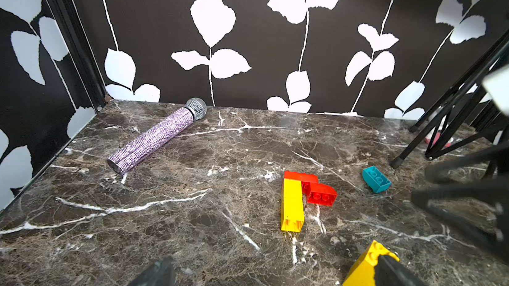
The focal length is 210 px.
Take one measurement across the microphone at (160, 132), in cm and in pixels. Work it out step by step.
Actual size ≈ 22.8 cm
Edges: (112, 168), (204, 101)
Size in the image = √((204 − 112)² + (168 − 101)²) = 114 px
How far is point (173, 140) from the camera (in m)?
0.45
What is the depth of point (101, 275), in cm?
25.7
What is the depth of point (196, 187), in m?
0.37
